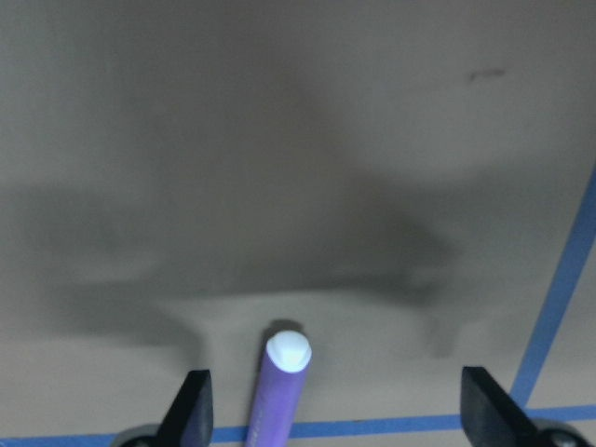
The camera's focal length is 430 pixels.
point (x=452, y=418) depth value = 18.2 cm.
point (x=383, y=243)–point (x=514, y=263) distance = 4.7 cm.
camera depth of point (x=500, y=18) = 10.7 cm.
